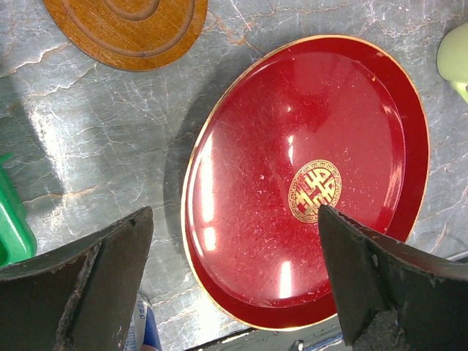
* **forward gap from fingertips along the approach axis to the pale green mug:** 23 cm
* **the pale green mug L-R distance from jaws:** right: 25 cm
